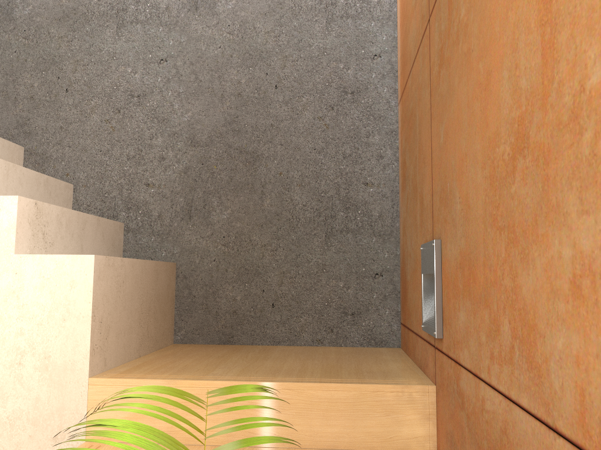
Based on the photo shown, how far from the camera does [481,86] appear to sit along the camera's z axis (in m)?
1.00

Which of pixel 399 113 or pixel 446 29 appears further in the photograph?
pixel 399 113

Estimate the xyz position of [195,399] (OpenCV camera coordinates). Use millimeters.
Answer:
(-114, 189, 564)

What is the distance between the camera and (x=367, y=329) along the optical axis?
7.42ft

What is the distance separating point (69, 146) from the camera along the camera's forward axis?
2442 millimetres

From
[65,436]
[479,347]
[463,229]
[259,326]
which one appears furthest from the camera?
[259,326]

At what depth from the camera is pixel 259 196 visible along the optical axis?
2.36 m

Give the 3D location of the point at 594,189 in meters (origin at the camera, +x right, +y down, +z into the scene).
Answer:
(0.32, -0.04, 0.56)

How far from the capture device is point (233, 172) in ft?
7.79

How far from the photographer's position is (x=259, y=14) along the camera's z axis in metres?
2.44

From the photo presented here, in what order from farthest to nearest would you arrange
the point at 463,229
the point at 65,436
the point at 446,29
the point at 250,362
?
the point at 250,362
the point at 65,436
the point at 446,29
the point at 463,229

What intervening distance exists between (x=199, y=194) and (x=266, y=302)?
58 centimetres

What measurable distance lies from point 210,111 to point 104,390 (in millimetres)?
1363

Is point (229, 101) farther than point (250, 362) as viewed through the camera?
Yes

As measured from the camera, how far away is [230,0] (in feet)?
8.08

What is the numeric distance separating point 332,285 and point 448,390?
103 cm

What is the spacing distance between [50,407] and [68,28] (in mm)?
1820

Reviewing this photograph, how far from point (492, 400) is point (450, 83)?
747 mm

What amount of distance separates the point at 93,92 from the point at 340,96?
117 centimetres

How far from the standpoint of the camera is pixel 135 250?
237cm

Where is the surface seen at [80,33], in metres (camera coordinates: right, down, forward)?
(-1.06, -0.92, 2.50)

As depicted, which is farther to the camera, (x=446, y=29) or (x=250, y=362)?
(x=250, y=362)

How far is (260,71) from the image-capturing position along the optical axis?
242 centimetres
